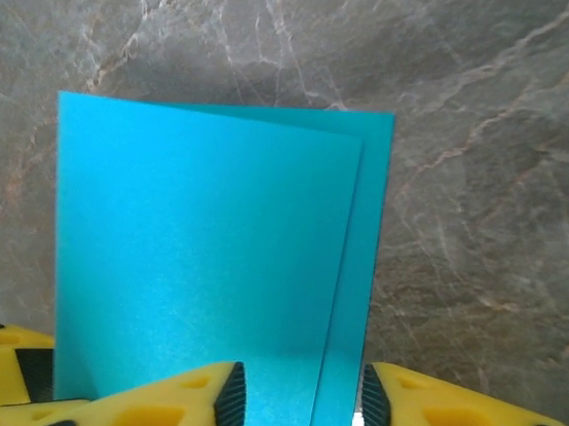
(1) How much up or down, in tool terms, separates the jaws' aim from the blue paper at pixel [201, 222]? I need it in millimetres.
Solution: up: 30 mm
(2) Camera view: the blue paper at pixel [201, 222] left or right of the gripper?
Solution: left
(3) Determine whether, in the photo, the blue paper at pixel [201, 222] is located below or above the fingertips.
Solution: above
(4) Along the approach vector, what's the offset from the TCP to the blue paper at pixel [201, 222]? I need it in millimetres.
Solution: 23 mm
